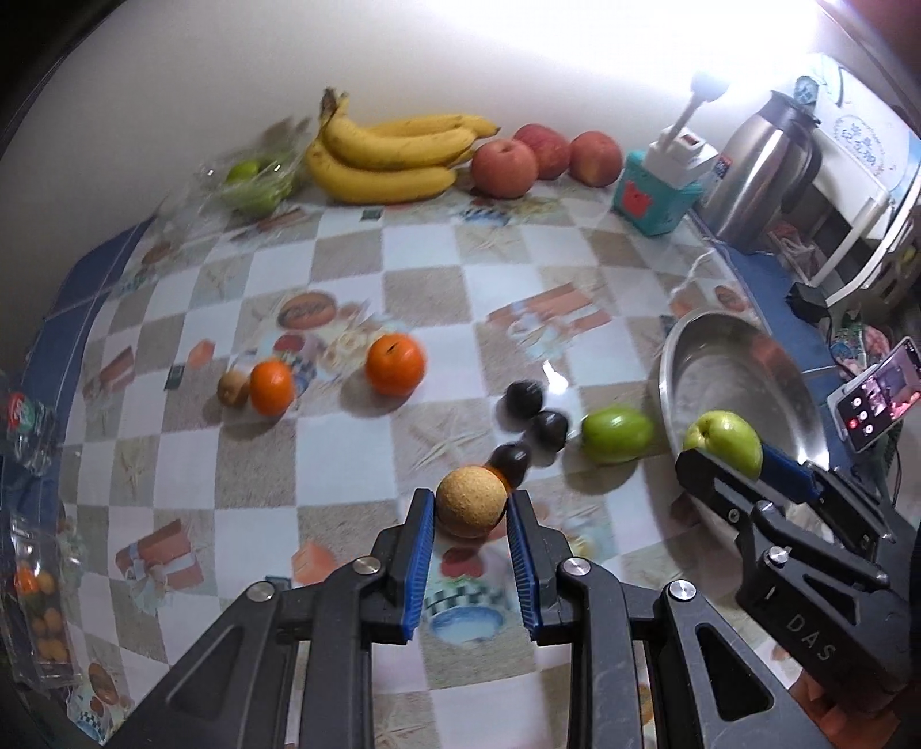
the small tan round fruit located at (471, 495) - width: 0.9 inches.
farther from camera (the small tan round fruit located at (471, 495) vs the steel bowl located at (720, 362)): The steel bowl.
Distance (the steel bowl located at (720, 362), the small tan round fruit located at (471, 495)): 11.8 inches.
